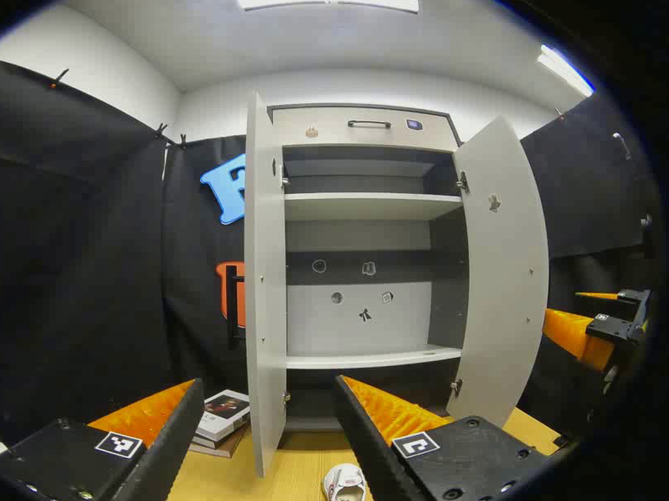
**Question:** Can you tell how far the point at (x=312, y=295) is from the camera? (Unit: inches) Tell me briefly.
**Answer:** About 29.1 inches from the camera.

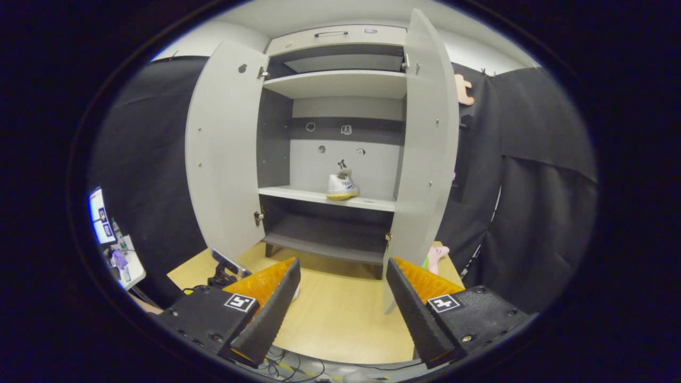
**Question:** Can you tell how far the point at (x=229, y=114) is from the camera? (Unit: inches) Tell me briefly.
**Answer:** About 13.2 inches from the camera.

